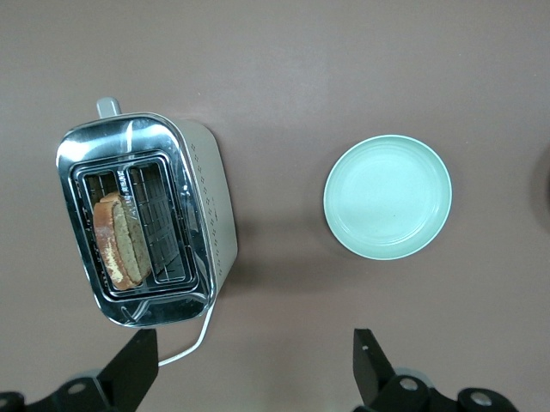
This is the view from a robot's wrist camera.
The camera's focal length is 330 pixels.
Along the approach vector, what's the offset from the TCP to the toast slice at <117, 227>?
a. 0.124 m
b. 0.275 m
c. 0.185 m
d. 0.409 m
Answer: c.
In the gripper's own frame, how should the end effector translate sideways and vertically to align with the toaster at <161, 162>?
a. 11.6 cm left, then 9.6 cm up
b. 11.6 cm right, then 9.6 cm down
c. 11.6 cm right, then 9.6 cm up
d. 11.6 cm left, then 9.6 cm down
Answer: a.
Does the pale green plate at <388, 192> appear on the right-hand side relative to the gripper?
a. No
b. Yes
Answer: b.
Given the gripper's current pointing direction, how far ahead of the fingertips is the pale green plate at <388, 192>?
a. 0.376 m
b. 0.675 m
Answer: a.
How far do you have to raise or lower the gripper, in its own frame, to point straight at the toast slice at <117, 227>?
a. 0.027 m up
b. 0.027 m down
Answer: a.
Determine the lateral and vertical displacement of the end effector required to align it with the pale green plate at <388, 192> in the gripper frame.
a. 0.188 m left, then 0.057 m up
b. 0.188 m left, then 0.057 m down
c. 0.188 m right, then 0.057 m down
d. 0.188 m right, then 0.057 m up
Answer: d.
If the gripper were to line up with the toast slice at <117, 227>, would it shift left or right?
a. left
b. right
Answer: a.
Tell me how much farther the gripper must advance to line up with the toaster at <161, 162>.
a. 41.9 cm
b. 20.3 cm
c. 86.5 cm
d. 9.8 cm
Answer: b.
